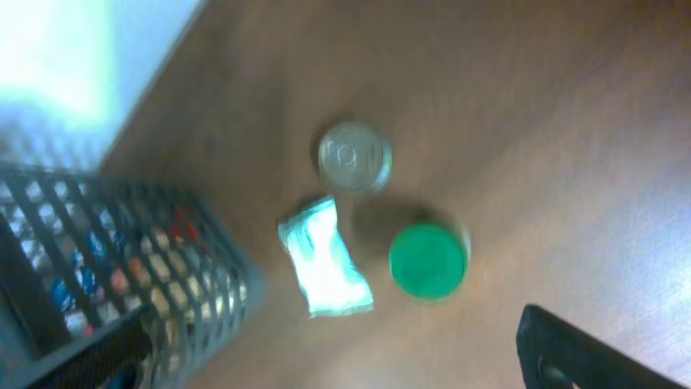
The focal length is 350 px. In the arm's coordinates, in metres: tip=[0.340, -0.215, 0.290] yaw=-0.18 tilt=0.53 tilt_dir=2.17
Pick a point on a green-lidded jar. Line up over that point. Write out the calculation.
Green-lidded jar: pixel (430, 252)
Where the gripper would land: (451, 212)
Gap right in the picture ~ -0.009 m
Gap up in the picture ~ -0.026 m
Picture right, in the arm's axes = (cos(yaw), sin(yaw)) = (cos(-0.18), sin(-0.18)) = (0.984, -0.179)
Picture up, in the arm's axes = (-sin(yaw), cos(yaw)) = (0.179, 0.984)
Move = gap right * picture right + gap up * picture up = -0.009 * (0.984, -0.179) + (-0.026) * (0.179, 0.984) = (-0.014, -0.024) m
Goal = tip + move = (0.340, -0.215) + (-0.014, -0.024) = (0.326, -0.239) m
Length of the move = sqrt((-0.014)**2 + (-0.024)**2) = 0.028 m
Lined up to begin with (within 0.02 m)? 0.028 >= 0.02, so no
